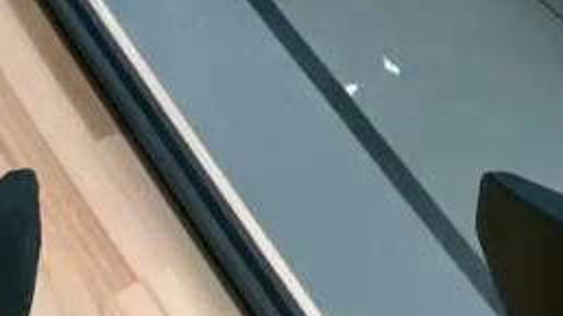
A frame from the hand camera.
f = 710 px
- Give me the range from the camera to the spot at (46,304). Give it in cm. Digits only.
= 32.8
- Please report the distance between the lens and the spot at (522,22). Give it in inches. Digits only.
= 85.9
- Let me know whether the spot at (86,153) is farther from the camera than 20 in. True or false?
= false
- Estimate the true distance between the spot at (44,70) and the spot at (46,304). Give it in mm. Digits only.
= 133
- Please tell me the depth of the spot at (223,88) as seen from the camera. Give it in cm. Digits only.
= 153.6
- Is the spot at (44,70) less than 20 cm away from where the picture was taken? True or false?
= false
